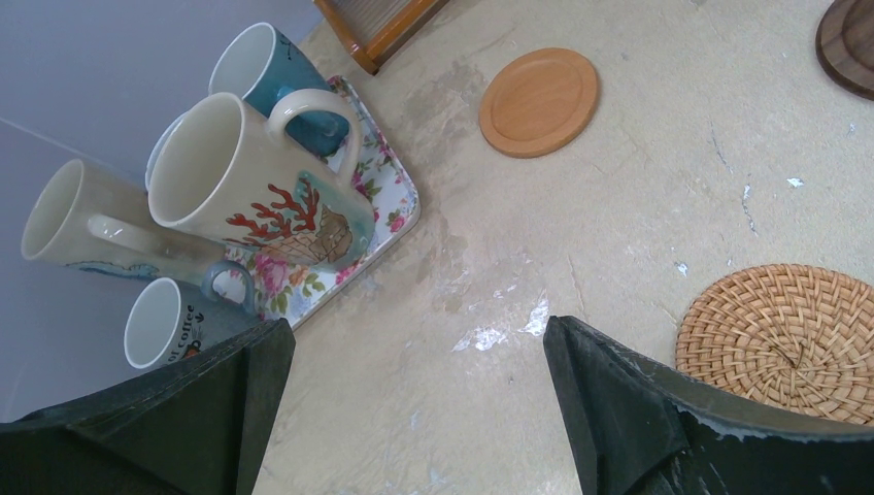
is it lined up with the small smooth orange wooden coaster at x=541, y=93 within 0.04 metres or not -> no
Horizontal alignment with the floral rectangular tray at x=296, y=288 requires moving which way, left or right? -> I'm going with left.
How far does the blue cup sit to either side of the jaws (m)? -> 0.116 metres to the left or so.
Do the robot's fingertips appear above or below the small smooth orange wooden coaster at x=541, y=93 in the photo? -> The robot's fingertips appear below the small smooth orange wooden coaster at x=541, y=93 in the photo.
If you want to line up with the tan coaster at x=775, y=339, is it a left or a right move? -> Should be right.
